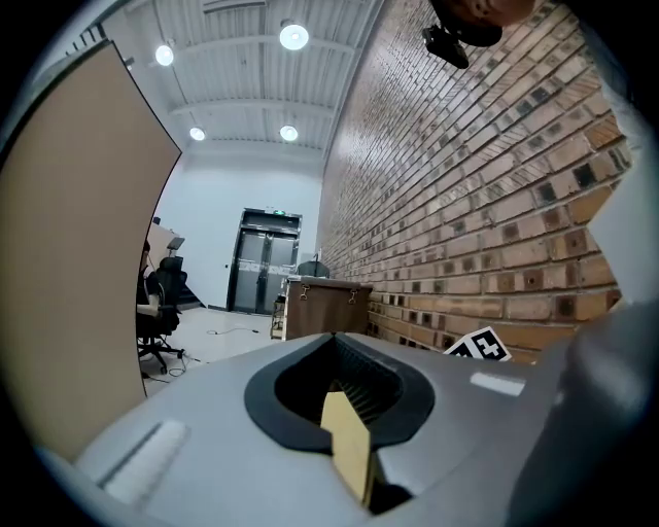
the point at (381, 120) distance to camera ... 94cm
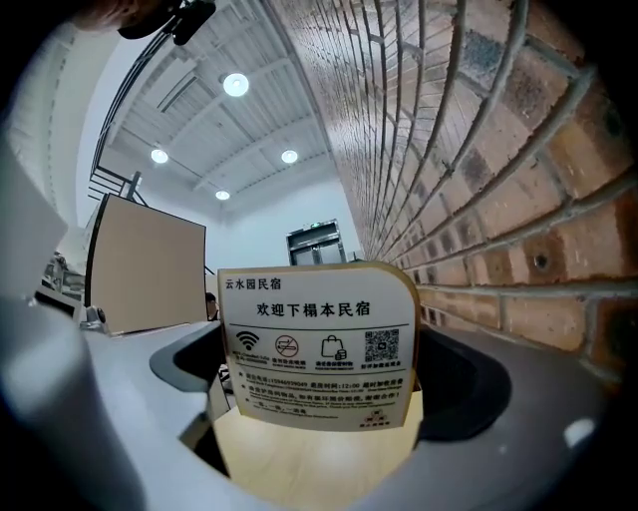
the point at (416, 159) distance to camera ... 24cm
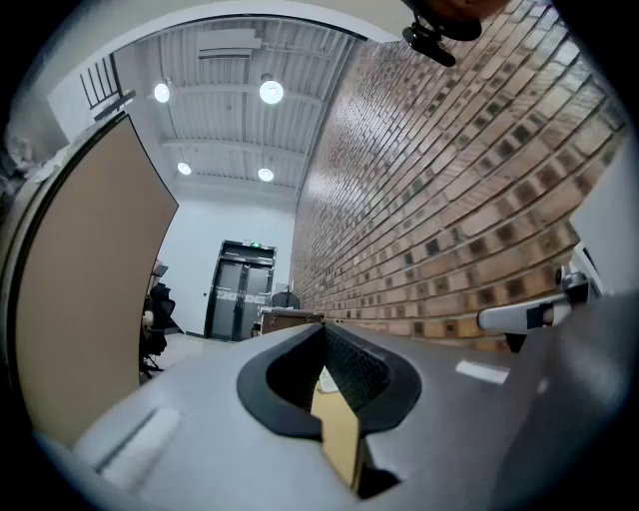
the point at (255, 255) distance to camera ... 460cm
